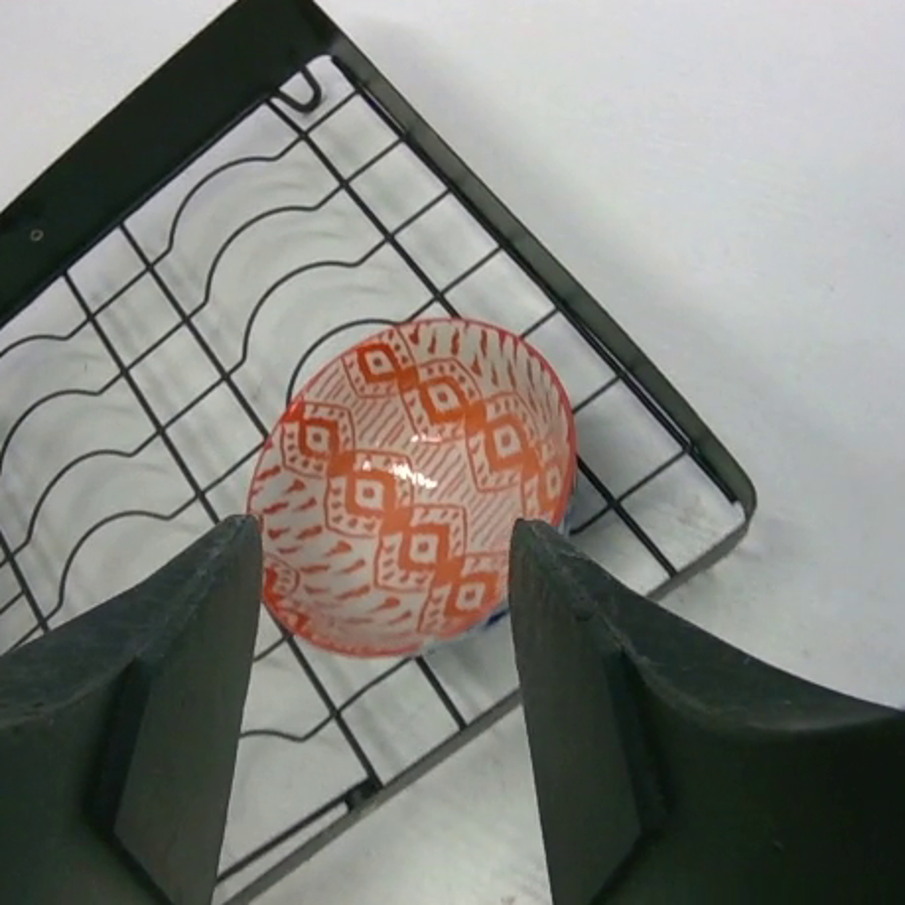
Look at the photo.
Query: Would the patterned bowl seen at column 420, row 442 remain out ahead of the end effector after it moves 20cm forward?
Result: no
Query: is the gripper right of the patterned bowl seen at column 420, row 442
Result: no
